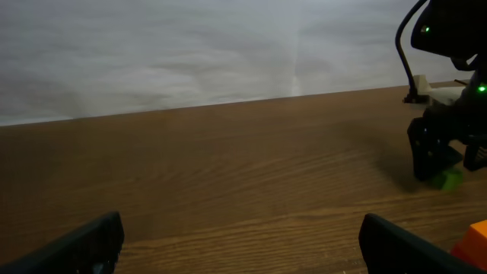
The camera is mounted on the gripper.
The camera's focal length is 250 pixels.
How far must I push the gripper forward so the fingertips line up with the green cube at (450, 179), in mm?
Approximately 227mm

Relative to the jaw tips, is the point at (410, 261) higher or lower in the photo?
Lower

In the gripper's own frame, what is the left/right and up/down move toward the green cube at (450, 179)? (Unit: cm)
Right 28.2cm and down 13.0cm

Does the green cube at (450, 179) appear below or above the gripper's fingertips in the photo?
Above

